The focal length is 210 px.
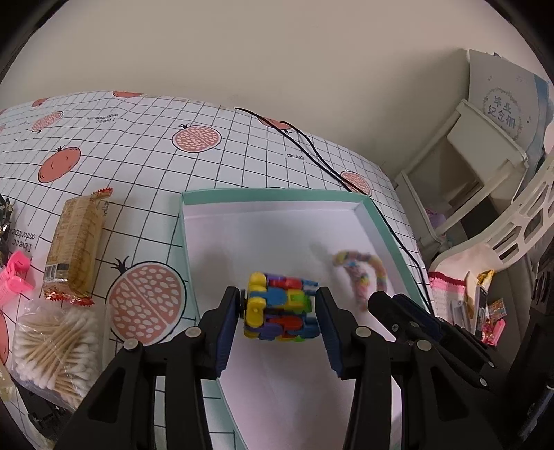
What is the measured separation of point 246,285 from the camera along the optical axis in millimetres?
167

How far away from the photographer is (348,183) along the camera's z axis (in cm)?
31.9

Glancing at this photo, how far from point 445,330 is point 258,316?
13.9 centimetres

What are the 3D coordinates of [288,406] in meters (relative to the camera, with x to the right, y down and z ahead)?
(0.009, 0.128, 0.124)

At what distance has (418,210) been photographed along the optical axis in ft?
1.307

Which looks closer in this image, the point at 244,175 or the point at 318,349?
the point at 318,349

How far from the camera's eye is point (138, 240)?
15.2cm

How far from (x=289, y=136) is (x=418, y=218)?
33.0 centimetres

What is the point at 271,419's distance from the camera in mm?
115

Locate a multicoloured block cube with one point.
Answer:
(280, 308)

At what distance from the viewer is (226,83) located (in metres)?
0.310

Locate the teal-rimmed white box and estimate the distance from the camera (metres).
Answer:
(270, 195), 0.201 metres

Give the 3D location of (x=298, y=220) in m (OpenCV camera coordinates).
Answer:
(0.024, -0.019, 0.226)

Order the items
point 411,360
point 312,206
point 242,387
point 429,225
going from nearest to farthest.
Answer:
point 411,360 < point 242,387 < point 312,206 < point 429,225

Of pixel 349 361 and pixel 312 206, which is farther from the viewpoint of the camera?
pixel 312 206

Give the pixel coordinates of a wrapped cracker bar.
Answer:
(74, 242)

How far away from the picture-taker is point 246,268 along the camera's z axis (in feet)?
0.573

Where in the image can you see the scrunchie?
[364, 273]

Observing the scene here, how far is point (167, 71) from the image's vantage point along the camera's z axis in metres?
0.266

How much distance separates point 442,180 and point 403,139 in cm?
21.5

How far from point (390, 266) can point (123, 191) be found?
1.022 feet

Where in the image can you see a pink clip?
[16,280]
